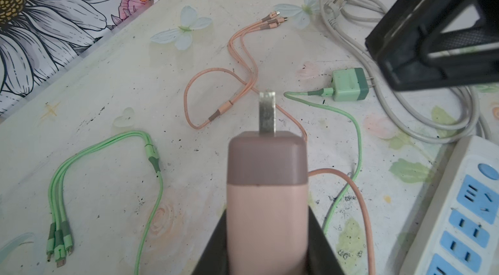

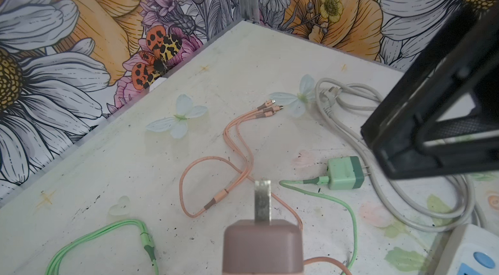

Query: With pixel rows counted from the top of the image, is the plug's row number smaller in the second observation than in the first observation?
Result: No.
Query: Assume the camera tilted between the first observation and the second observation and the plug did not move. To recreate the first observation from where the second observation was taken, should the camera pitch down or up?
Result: Down.
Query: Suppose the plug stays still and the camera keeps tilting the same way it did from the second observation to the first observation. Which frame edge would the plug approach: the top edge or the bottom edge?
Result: The top edge.
